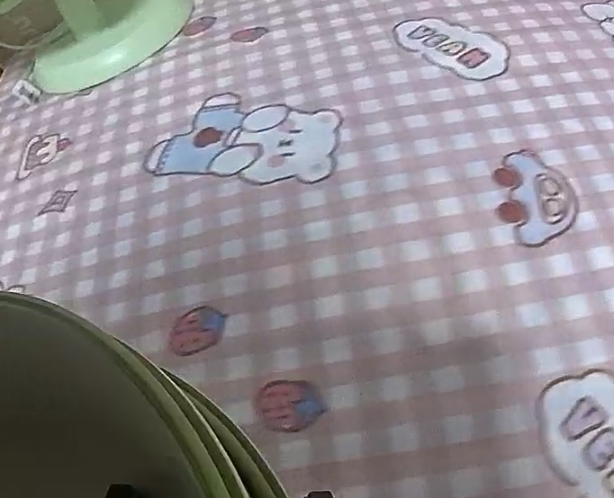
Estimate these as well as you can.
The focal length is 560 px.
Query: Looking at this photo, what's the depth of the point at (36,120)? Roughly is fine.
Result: About 46cm.
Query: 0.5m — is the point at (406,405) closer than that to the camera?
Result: Yes.
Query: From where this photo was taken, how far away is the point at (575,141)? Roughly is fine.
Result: About 31cm.
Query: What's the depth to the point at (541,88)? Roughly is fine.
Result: About 34cm.
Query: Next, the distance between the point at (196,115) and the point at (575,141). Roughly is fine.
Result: About 26cm.
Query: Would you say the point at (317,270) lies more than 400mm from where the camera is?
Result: No.
